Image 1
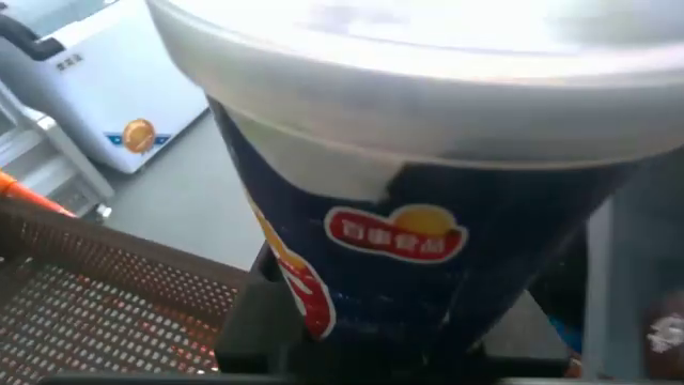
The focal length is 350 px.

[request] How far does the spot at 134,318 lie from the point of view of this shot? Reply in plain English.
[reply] The image puts the spot at 134,318 at a depth of 0.360 metres.
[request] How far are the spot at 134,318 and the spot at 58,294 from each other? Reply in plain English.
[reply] distance from the spot at 134,318 to the spot at 58,294 is roughly 0.100 metres
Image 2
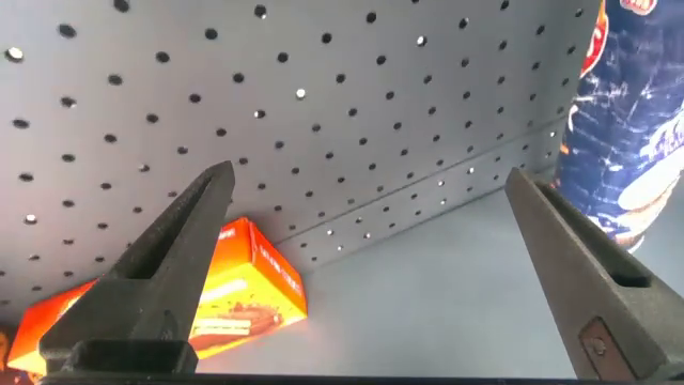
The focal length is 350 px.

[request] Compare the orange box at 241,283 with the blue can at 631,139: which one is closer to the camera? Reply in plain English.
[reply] Of the orange box at 241,283 and the blue can at 631,139, nearest the camera position is the blue can.
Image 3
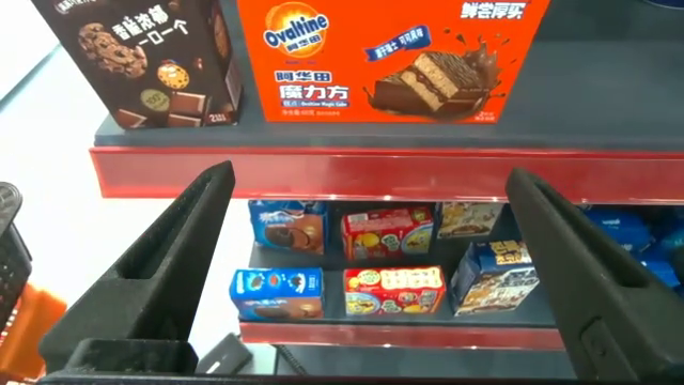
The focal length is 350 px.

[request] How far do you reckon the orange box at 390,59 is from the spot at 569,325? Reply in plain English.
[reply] The orange box at 390,59 and the spot at 569,325 sit about 0.161 metres from each other.
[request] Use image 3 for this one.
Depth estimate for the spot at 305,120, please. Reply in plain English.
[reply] The depth at the spot at 305,120 is 0.241 metres.
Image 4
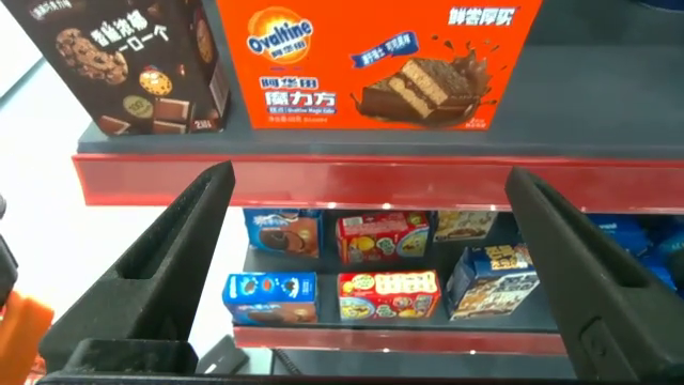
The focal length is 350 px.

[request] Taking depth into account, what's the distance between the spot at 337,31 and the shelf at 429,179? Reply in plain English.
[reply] A straight line from the spot at 337,31 to the shelf at 429,179 would be 0.106 metres long.
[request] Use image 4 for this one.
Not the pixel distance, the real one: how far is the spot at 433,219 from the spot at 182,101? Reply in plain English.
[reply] The distance of the spot at 433,219 from the spot at 182,101 is about 0.444 metres.
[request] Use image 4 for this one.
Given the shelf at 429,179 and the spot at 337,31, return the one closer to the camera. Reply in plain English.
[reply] In the comparison between the shelf at 429,179 and the spot at 337,31, the closer to the camera is the spot at 337,31.
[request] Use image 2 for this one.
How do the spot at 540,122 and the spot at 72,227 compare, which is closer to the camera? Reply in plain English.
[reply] Weighing the spot at 540,122 against the spot at 72,227 for camera distance, the nearer is the spot at 72,227.
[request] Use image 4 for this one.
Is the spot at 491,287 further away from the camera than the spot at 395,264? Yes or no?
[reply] no
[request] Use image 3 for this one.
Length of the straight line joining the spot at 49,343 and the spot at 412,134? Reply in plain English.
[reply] distance from the spot at 49,343 to the spot at 412,134 is roughly 0.204 metres
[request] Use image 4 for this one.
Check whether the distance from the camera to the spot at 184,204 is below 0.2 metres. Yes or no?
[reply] yes
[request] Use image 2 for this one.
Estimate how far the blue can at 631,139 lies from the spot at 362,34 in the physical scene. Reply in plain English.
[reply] The spot at 362,34 and the blue can at 631,139 sit about 0.142 metres from each other.
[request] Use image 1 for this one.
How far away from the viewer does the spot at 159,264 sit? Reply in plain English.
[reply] From the lens, the spot at 159,264 is about 0.339 metres away.
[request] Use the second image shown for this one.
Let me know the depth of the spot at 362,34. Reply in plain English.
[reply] The depth at the spot at 362,34 is 0.179 metres.
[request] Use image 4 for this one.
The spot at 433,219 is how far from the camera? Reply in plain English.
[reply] Seen from the camera, the spot at 433,219 lies at a depth of 0.574 metres.
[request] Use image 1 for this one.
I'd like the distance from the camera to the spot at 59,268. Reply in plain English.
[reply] The spot at 59,268 appears at a camera distance of 0.401 metres.
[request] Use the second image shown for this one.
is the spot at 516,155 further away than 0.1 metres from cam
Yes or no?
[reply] yes
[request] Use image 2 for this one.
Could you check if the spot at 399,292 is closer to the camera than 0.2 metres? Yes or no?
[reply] no
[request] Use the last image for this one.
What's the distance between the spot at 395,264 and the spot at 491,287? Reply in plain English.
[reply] The direct distance between the spot at 395,264 and the spot at 491,287 works out to 0.157 metres.
